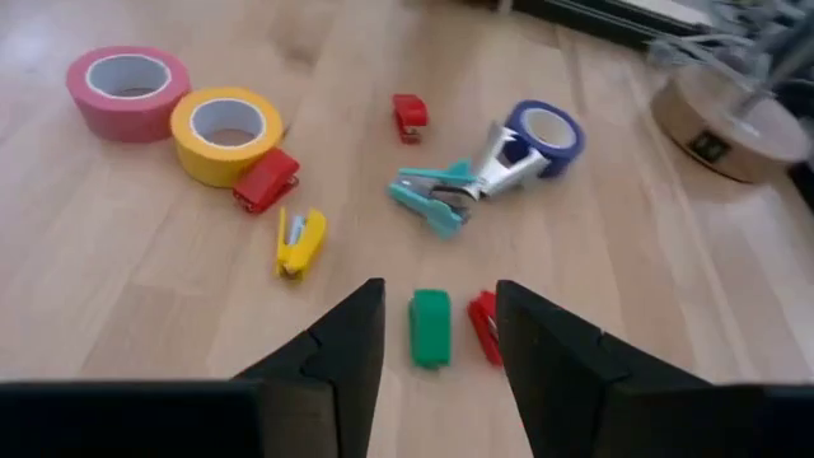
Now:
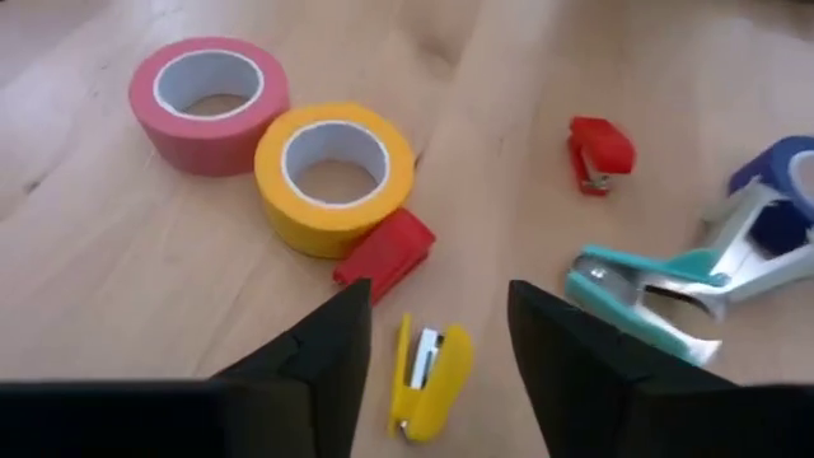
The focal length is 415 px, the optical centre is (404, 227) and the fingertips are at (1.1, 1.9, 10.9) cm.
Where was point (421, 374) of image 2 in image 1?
[294, 238]
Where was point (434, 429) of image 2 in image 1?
[303, 262]
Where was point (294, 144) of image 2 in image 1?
[198, 113]
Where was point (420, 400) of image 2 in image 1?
[293, 250]
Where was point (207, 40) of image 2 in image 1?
[124, 47]
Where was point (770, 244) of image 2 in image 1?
[511, 161]
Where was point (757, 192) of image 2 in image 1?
[499, 130]
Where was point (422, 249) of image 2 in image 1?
[291, 174]
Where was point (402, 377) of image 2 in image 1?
[282, 240]
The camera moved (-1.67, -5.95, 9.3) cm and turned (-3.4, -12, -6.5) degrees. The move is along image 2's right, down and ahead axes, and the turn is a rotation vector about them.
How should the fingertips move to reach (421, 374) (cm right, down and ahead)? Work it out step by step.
Match in image 1: (294, 238)
Lens distortion: small
Corrected for the turn = (294, 238) rotated by (3.4, 12, 6.5) degrees = (384, 206)
Parallax in y = 206 - 374 = -168 px
Pixels from centre = 206 - 227 = -21 px
Depth = (focal length * move down - pixels from centre * move ahead) / parallax = (415 * (-5.95) - (-21) * 9.3) / (-168) = (-2469.25 - (-195.3)) / (-168) = -2273.95 / (-168) = 13.5 cm
Right of the camera = (x - centre x) * depth / focal length = (421 - 404) * 13.5 / 415 = 0.6 cm
Down from the camera = (y - centre y) * depth / focal length = (374 - 227) * 13.5 / 415 = 4.8 cm
From the fingertips = (right, down, depth) - fingertips = (0.6, 4.8, 13.5) - (1.1, 1.9, 10.9) = (-0.5, 2.9, 2.6) cm
Would the fingertips close on that exact spot? no
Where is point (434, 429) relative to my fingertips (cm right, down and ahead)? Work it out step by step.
Match in image 1: (303, 262)
Lens distortion: small
Corrected for the turn = (303, 262) rotated by (3.4, 12, 6.5) degrees = (390, 230)
Parallax in y = 230 - 429 = -199 px
Pixels from centre = 230 - 227 = 3 px
Depth = (focal length * move down - pixels from centre * move ahead) / parallax = (415 * (-5.95) - 3 * 9.3) / (-199) = (-2469.25 - 27.9) / (-199) = -2497.15 / (-199) = 12.5 cm
Right of the camera = (x - centre x) * depth / focal length = (434 - 404) * 12.5 / 415 = 0.9 cm
Down from the camera = (y - centre y) * depth / focal length = (429 - 227) * 12.5 / 415 = 6.1 cm
From the fingertips = (right, down, depth) - fingertips = (0.9, 6.1, 12.5) - (1.1, 1.9, 10.9) = (-0.2, 4.2, 1.6) cm
Would the fingertips close on that exact spot? no
